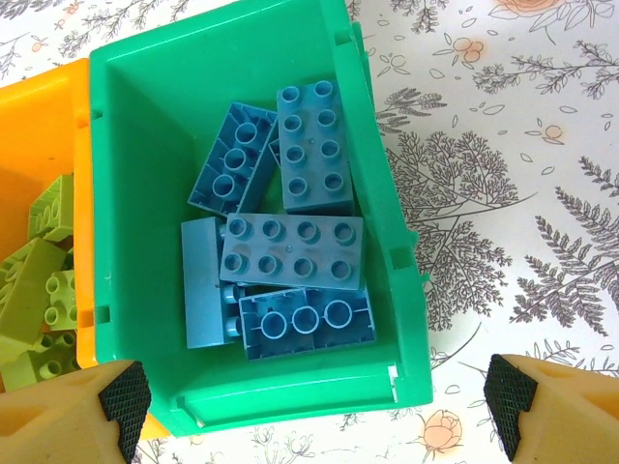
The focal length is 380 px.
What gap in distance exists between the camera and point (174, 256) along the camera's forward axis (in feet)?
0.612

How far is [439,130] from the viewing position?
0.687ft

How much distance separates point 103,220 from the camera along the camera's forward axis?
0.152m

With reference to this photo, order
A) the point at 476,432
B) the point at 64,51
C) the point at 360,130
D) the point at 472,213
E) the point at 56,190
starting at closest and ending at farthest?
the point at 360,130 → the point at 476,432 → the point at 472,213 → the point at 56,190 → the point at 64,51

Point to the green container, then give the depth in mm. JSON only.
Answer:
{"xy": [126, 145], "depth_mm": 170}

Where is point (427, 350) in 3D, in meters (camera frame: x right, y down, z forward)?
(0.040, 0.041, 0.131)

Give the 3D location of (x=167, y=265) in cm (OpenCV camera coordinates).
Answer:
(-6.9, 1.6, 18.0)

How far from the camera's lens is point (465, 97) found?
210mm

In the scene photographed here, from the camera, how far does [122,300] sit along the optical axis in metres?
0.146

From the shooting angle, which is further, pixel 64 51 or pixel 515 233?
pixel 64 51

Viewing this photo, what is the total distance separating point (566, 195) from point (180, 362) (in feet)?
0.670

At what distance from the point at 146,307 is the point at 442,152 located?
168 mm

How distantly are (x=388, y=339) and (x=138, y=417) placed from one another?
0.364 ft

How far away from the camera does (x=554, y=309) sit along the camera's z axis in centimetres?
17.9

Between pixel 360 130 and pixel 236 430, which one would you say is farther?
pixel 236 430

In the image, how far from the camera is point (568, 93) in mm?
197

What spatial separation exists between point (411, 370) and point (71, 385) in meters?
0.107

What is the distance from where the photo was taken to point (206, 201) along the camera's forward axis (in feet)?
0.686
